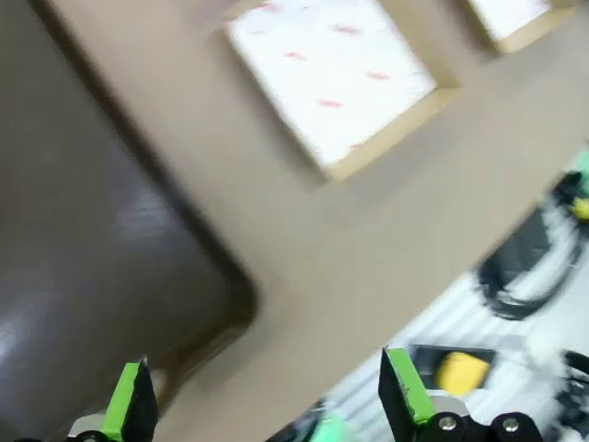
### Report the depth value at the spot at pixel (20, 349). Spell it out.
eleven inches

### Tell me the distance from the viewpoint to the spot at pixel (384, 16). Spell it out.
twelve inches

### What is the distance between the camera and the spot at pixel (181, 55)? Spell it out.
eleven inches

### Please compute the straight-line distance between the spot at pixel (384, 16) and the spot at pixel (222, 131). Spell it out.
six inches

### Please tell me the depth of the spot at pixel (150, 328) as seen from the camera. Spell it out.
twelve inches

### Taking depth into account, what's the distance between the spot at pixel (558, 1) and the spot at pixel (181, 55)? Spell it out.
fifteen inches

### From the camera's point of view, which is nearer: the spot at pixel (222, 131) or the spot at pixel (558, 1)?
the spot at pixel (222, 131)

